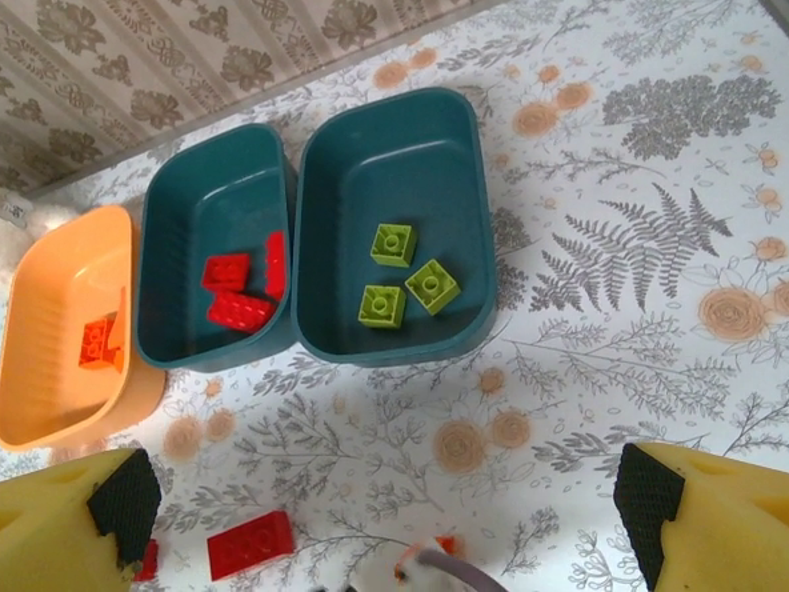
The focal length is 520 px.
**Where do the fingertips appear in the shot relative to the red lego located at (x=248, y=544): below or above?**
above

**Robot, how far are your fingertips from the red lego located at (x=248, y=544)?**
365 mm

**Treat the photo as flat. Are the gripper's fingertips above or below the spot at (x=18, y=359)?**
below

